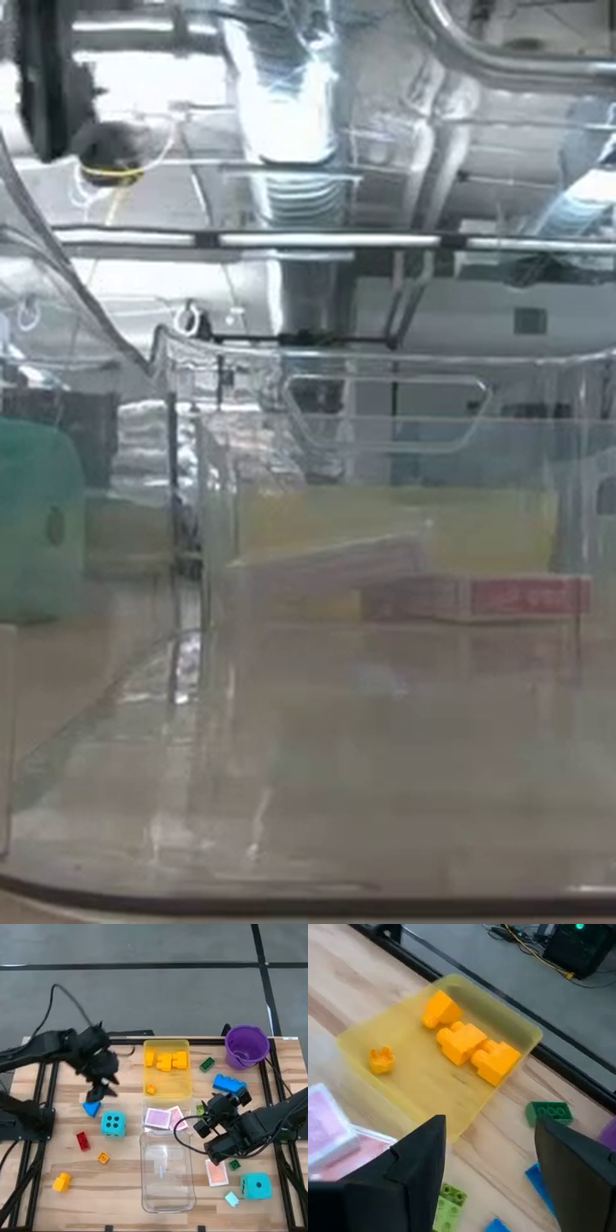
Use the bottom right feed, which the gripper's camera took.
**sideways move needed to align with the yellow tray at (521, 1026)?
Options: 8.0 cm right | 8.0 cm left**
8.0 cm right

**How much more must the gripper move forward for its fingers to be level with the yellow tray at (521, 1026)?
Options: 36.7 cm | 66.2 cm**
36.7 cm

